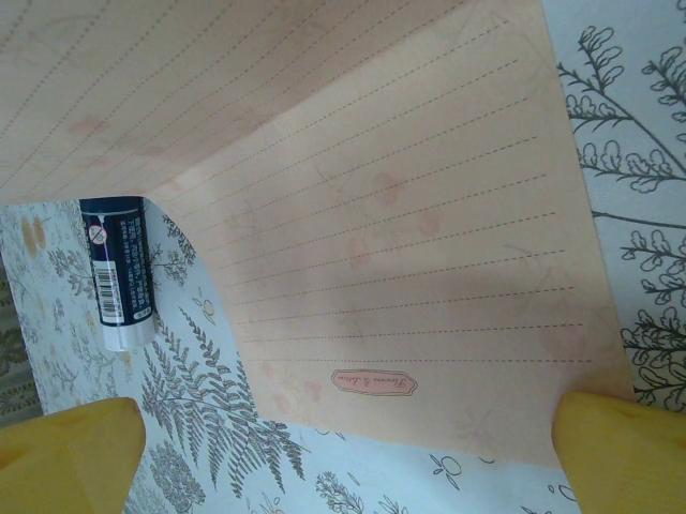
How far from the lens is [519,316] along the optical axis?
0.311 feet

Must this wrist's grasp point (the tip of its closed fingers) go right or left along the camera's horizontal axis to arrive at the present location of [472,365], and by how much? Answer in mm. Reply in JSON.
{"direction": "right", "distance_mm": 31}

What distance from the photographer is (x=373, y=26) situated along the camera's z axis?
98 millimetres

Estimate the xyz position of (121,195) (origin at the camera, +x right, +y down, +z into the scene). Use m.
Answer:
(-0.097, -0.027, 0.180)

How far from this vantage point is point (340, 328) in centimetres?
13.4

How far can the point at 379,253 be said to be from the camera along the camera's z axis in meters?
0.12

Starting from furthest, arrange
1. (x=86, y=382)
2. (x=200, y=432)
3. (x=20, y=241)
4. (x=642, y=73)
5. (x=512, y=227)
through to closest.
(x=20, y=241) > (x=86, y=382) > (x=200, y=432) > (x=512, y=227) > (x=642, y=73)

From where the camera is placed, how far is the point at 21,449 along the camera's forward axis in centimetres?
7.1

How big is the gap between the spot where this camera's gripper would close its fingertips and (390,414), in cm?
3.9

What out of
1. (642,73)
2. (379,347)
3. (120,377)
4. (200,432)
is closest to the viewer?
(642,73)

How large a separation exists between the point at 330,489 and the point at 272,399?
0.04 m

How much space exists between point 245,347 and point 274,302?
3.3cm

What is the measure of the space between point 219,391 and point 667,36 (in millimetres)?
198

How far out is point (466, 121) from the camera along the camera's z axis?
0.307 feet

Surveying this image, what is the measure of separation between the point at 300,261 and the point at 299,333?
0.03 meters

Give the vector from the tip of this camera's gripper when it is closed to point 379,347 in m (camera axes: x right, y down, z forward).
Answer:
(0.009, -0.009, 0.031)

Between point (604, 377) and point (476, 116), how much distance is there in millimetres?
61

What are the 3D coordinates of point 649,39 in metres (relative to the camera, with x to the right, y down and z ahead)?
(0.051, -0.037, 0.070)

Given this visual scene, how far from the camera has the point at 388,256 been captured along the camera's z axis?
11.6 cm

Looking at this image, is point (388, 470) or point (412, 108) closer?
point (412, 108)

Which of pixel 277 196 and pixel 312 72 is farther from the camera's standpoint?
pixel 277 196

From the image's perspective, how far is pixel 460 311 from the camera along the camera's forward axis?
104 mm

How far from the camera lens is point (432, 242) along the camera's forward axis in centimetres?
10.6

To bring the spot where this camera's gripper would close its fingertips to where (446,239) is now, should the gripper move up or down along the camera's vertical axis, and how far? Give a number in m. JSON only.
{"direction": "up", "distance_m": 0.040}

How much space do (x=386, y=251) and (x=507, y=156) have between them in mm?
40

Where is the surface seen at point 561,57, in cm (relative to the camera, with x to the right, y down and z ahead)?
(4.1, -3.8, 7.9)

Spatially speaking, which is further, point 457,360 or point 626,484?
point 457,360
